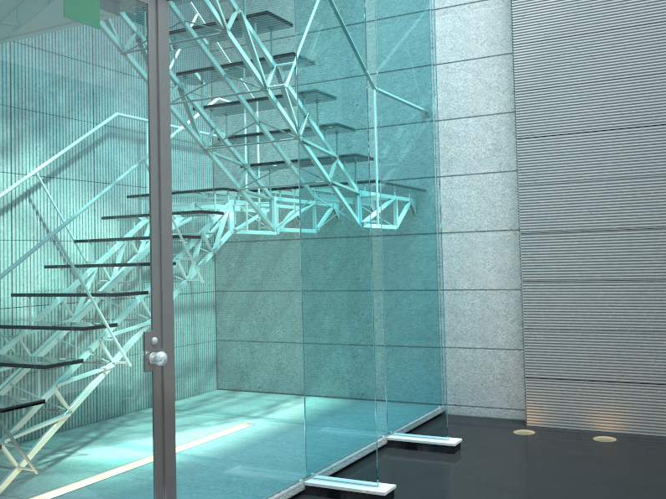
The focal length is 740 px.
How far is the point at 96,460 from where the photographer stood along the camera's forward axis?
2.46 m

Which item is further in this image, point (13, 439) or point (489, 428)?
point (489, 428)

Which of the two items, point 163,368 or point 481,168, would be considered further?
point 481,168

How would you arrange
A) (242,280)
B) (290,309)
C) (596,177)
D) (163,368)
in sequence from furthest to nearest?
1. (596,177)
2. (290,309)
3. (242,280)
4. (163,368)

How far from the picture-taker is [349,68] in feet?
11.5

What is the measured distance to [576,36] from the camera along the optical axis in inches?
183

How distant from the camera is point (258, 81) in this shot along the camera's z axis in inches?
131

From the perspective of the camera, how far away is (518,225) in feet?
15.8

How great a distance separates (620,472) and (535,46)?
2649 millimetres

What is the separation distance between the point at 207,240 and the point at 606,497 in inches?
83.3

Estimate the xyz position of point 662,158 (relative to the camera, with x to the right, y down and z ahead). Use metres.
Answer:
(1.98, -0.54, 4.42)

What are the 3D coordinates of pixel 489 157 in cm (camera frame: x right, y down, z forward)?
(108, -64, 510)

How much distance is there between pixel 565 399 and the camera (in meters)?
4.69

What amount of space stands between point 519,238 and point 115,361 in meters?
3.06

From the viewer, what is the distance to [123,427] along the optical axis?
257cm

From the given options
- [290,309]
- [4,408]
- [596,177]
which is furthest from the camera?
[596,177]

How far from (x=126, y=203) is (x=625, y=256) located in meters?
3.16

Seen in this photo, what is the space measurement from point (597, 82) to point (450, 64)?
1078mm

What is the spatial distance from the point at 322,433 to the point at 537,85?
2659mm

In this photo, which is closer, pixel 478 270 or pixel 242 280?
pixel 242 280

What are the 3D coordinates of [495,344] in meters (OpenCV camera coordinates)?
(1.11, 0.65, 5.09)

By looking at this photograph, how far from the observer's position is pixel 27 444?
222 cm

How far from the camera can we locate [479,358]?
514 centimetres
